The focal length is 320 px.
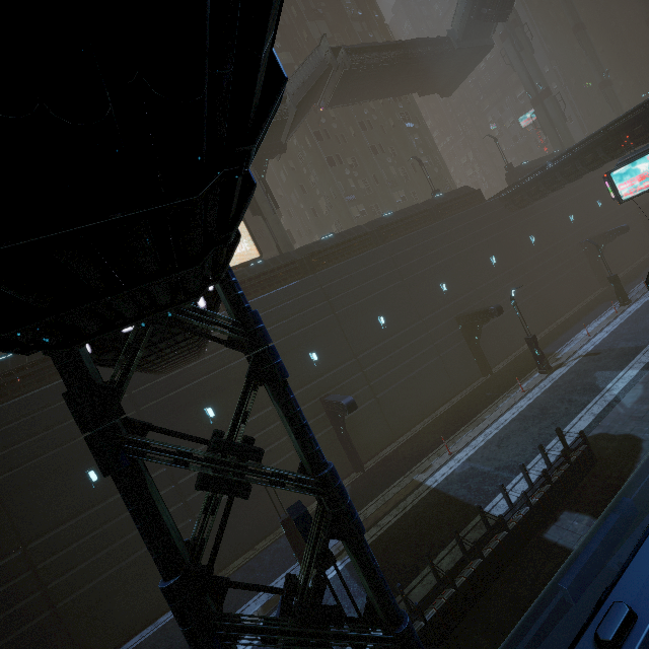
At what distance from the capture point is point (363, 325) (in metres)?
21.5

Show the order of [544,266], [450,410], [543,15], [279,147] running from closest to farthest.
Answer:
[450,410]
[279,147]
[544,266]
[543,15]

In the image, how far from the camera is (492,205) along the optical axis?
27.6m

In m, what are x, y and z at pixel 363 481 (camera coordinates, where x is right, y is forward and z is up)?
(2.17, 18.06, -8.72)

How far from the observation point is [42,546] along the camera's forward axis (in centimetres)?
1394

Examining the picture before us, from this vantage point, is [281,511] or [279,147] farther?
[279,147]

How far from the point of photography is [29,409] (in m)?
14.5

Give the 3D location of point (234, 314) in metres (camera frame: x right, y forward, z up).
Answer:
(-1.57, 5.68, 0.17)

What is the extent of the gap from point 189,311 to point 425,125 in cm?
4715

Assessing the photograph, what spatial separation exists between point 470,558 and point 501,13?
3969cm

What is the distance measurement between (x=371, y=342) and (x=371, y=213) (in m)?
19.0

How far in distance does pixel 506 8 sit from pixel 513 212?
17304 millimetres

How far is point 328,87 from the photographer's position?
2809cm

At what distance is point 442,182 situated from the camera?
39656mm

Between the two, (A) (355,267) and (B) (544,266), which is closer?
(A) (355,267)

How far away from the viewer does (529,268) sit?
28.0 meters

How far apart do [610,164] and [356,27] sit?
3309cm

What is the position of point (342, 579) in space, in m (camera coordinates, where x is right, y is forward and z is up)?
(0.35, 6.44, -5.06)

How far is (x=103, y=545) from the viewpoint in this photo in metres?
14.7

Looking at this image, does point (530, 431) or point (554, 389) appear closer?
point (530, 431)

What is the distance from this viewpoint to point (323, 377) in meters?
19.8

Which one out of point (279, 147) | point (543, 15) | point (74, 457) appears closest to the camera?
point (74, 457)

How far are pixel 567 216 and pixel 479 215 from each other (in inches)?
463
